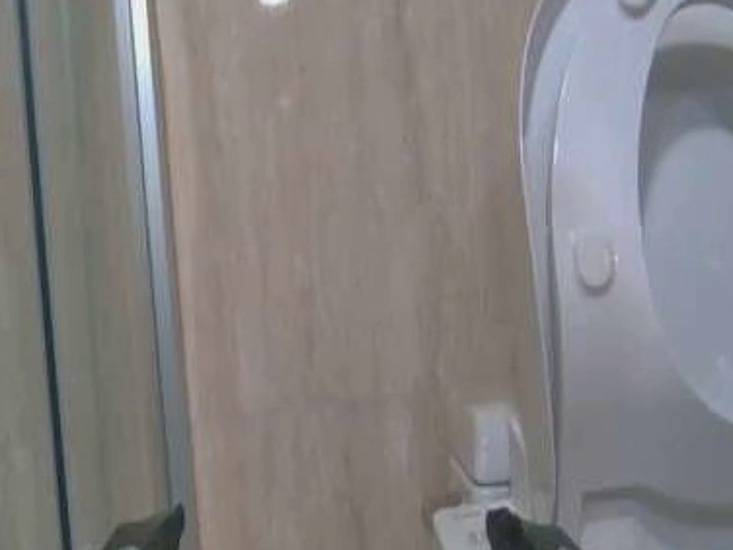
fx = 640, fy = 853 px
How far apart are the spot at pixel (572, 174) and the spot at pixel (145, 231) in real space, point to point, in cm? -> 57.7
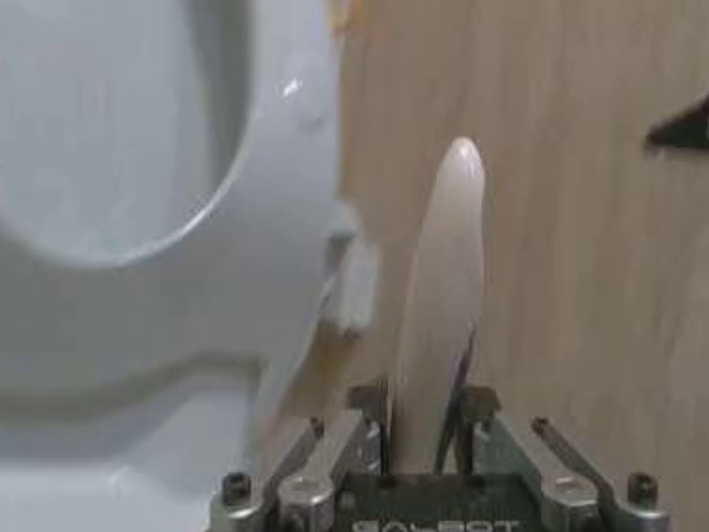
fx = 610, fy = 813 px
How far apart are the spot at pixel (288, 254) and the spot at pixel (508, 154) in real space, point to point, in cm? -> 39.4
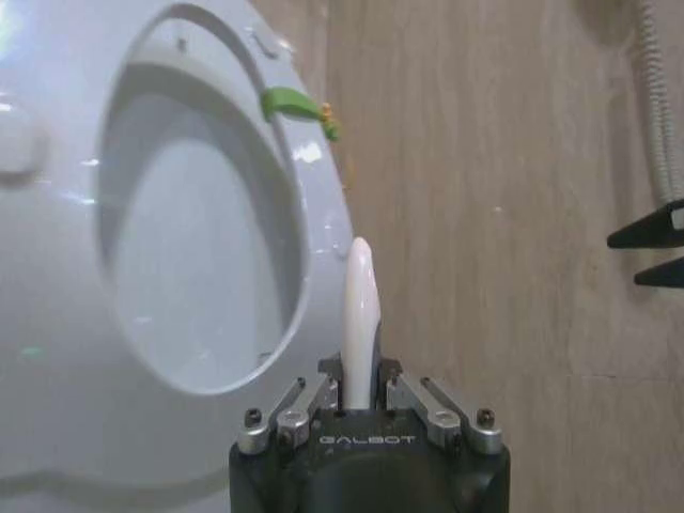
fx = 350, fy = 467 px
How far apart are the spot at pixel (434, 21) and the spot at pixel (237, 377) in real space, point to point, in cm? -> 76.4
